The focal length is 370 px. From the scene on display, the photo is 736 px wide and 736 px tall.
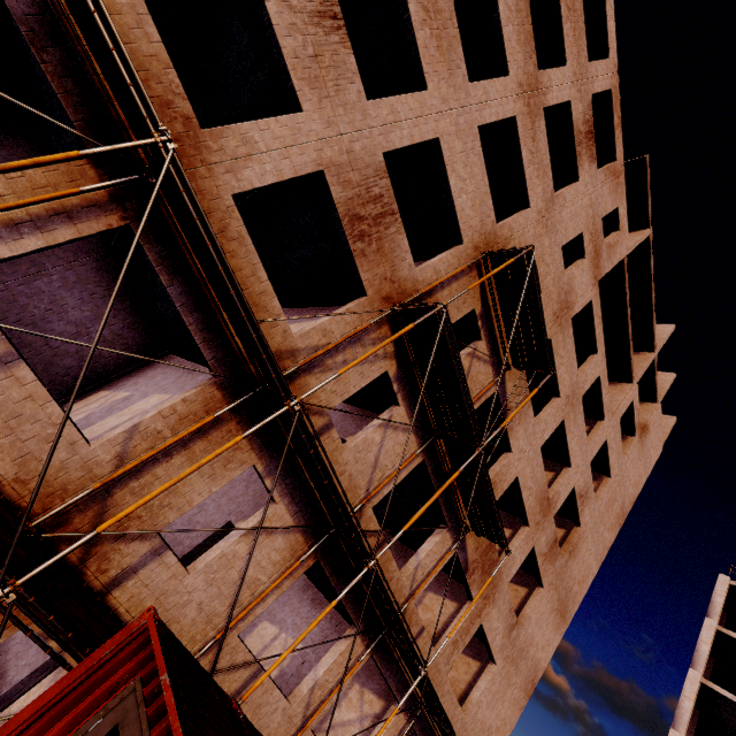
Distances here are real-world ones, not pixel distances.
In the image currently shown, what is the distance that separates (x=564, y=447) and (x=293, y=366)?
14697 millimetres

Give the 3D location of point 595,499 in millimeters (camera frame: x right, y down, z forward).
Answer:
(12431, 7207, 20141)

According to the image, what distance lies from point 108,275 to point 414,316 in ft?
34.4

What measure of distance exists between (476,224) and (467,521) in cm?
974

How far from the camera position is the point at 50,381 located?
458 inches

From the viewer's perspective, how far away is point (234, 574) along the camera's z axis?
7633mm

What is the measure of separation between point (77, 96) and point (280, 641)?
18131 mm

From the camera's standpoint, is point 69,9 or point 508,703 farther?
point 508,703

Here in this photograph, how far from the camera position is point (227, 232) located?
6.84m

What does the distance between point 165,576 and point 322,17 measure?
11419 mm

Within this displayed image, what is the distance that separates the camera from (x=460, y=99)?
33.7 feet

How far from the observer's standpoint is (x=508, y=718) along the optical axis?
16156 mm

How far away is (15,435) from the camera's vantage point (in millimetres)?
5348

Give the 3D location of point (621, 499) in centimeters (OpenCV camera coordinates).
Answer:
(1549, 805, 2248)

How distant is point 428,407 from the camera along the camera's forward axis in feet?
34.2

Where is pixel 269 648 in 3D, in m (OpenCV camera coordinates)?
(-4.03, 11.47, 15.07)

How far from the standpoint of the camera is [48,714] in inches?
159

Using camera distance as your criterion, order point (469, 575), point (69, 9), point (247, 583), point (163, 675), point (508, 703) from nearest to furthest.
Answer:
point (163, 675)
point (69, 9)
point (247, 583)
point (469, 575)
point (508, 703)

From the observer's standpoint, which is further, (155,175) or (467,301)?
(467,301)

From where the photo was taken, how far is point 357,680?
12961 mm

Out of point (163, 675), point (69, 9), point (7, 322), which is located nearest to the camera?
point (163, 675)

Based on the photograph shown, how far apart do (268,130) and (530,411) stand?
12.8m

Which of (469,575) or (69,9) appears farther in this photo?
(469,575)
